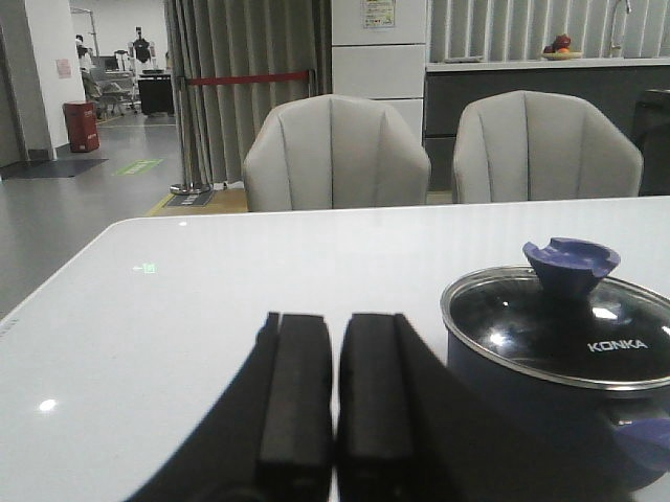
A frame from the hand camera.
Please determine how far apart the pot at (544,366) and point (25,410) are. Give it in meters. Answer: Approximately 0.394 m
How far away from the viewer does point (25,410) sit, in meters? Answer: Approximately 0.415 m
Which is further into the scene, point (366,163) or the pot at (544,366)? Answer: Point (366,163)
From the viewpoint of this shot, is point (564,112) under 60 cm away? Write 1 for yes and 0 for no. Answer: 0
